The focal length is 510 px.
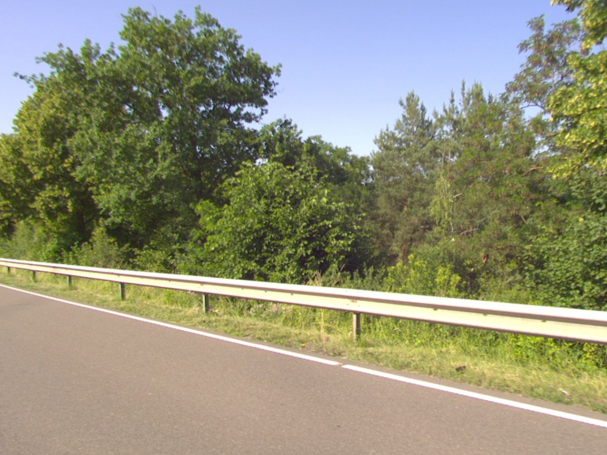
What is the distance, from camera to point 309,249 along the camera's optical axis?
13.1 metres

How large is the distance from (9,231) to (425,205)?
32.0 meters

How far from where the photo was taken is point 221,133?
16.1 metres

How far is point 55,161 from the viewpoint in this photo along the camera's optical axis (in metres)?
24.8

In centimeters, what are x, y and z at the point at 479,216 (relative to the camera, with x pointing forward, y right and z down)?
(2428, 873, -52)

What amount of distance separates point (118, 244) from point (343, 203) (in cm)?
1626

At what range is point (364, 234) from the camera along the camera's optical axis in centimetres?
1399

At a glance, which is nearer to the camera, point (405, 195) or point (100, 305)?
point (100, 305)

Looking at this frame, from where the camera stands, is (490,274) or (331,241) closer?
(331,241)

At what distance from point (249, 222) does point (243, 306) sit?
211 centimetres

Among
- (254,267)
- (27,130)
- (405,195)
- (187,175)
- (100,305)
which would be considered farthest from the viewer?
(405,195)

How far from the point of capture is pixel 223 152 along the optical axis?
1981cm

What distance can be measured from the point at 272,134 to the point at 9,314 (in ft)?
32.9

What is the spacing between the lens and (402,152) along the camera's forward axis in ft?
99.8

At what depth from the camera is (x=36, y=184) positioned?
25.2 meters

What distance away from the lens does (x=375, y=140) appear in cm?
3764

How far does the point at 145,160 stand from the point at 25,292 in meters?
5.27

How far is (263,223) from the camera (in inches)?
530

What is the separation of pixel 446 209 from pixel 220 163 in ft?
35.6

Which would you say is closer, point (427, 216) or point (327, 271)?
point (327, 271)

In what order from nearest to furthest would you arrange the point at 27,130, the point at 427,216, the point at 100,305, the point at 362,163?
the point at 100,305 → the point at 27,130 → the point at 427,216 → the point at 362,163

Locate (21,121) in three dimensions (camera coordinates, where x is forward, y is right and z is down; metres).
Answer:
(26.38, -13.65, -5.04)

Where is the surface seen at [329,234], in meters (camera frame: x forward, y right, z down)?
(13.98, 0.73, 0.18)
